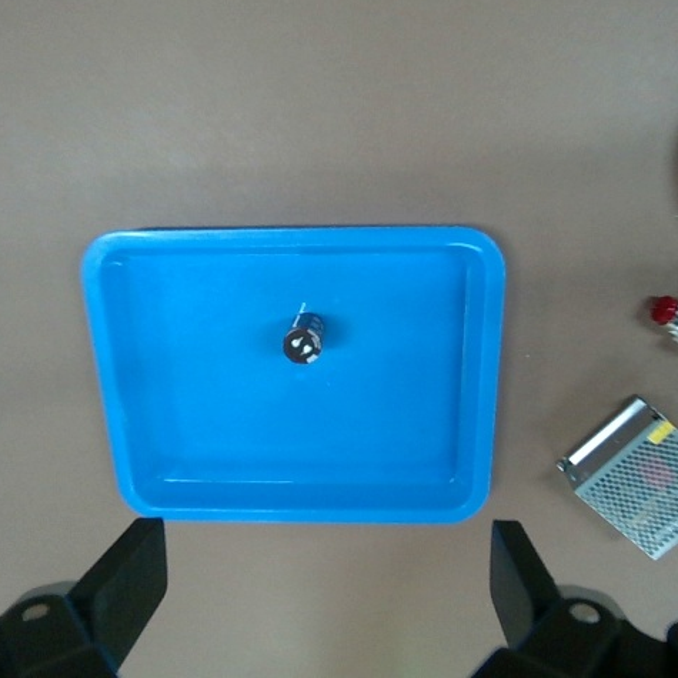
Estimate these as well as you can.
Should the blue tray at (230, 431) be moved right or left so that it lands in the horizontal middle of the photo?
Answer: Right
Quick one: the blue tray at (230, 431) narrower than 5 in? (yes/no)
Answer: No
